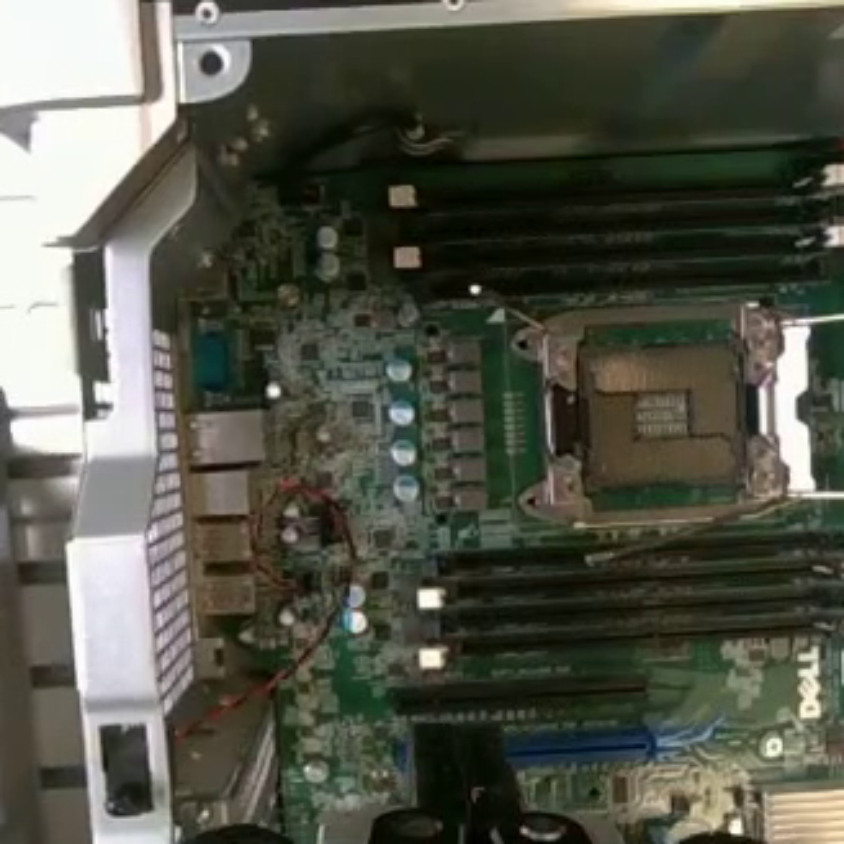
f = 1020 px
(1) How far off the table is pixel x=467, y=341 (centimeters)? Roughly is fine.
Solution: 2 cm.
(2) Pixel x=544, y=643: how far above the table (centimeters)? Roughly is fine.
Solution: 2 cm.
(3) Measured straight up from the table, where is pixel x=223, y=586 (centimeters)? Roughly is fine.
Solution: 4 cm.
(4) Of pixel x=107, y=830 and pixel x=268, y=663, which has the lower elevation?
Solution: Pixel x=268, y=663.
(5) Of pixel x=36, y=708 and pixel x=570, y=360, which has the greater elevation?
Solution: Pixel x=570, y=360.
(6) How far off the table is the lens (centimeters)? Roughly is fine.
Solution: 37 cm.
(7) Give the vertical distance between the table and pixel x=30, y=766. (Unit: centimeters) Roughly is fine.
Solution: 0 cm.
